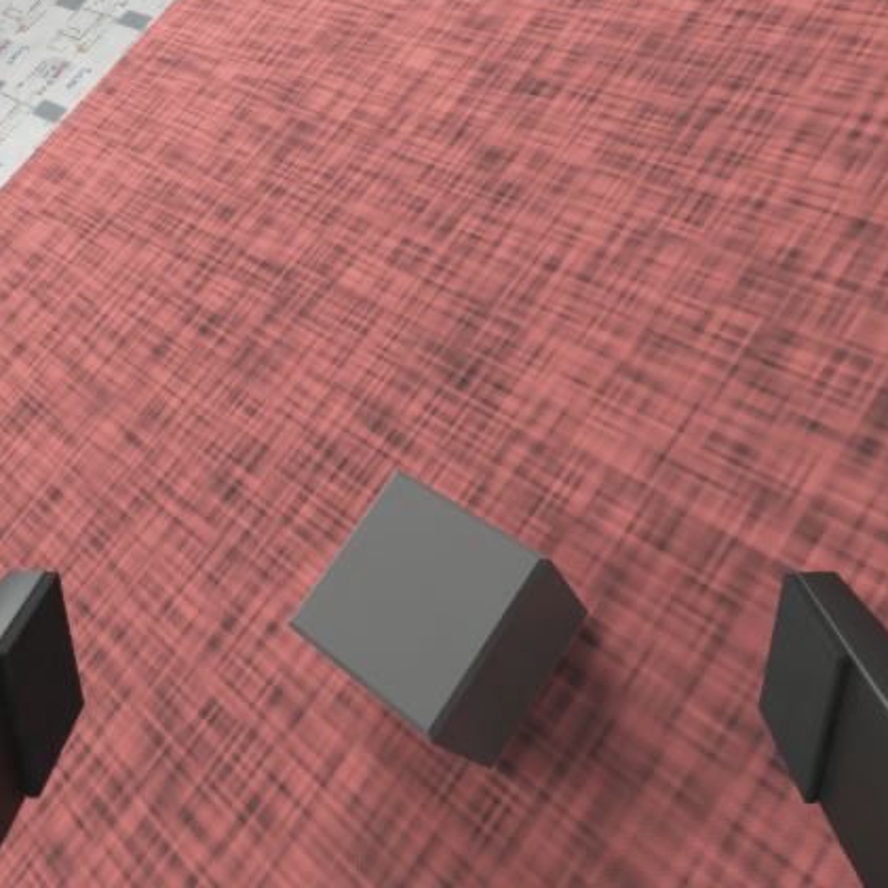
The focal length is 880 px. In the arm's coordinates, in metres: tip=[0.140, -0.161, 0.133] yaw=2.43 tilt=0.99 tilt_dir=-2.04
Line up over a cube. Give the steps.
Cube: at (441, 619)
Going straight down, the gripper lands at: (548, 731)
Gap right in the image ≈ -0.010 m
Gap up in the image ≈ 0.015 m
Image right, in the arm's axes = (cos(yaw), sin(yaw)) = (cos(2.43), sin(2.43)) = (-0.757, 0.653)
Image up, in the arm's axes = (-sin(yaw), cos(yaw)) = (-0.653, -0.757)
Move = gap right · image right + gap up · image up = -0.010 · (-0.757, 0.653) + 0.015 · (-0.653, -0.757) = (-0.002, -0.018) m
Goal = tip + move = (0.140, -0.161) + (-0.002, -0.018) = (0.138, -0.179) m
Distance to move = √((-0.002)² + (-0.018)²) = 0.018 m
Lined up to begin with (within 0.02 m)? 0.018 < 0.02, so yes
